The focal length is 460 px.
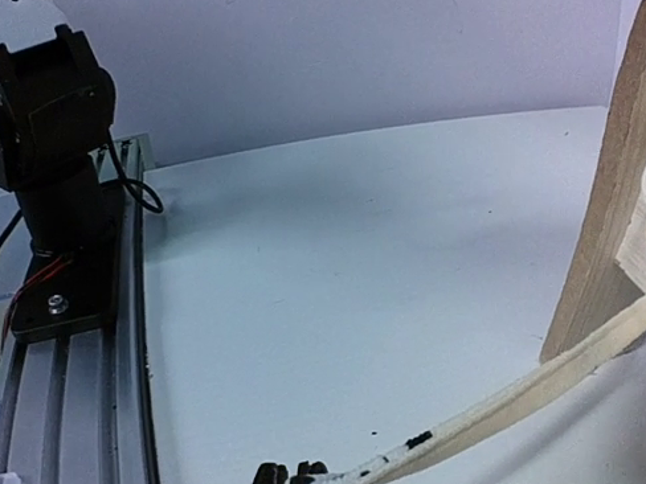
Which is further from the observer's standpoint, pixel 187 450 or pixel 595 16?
pixel 595 16

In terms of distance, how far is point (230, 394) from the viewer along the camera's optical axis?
0.217 m

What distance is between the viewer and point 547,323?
248mm

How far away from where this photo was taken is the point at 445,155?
461 mm

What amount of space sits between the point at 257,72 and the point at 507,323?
0.373 meters

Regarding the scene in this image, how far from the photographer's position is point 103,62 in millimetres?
413

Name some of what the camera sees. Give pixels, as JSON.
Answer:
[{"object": "cream strap", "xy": [481, 415]}]

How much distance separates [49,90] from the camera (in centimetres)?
21.9

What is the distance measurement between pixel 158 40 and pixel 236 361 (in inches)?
13.92

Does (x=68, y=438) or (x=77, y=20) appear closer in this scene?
(x=68, y=438)

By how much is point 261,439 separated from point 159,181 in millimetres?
321

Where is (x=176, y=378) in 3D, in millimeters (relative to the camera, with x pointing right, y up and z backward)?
(-78, -73, -226)

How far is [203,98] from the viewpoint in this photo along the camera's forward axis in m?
0.471

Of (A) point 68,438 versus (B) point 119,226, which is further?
(B) point 119,226

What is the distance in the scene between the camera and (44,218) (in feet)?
0.875

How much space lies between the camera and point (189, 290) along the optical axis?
0.953ft

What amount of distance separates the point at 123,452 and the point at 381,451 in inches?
4.59

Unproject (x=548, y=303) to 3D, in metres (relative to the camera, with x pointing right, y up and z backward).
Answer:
(0.143, -0.038, -0.263)
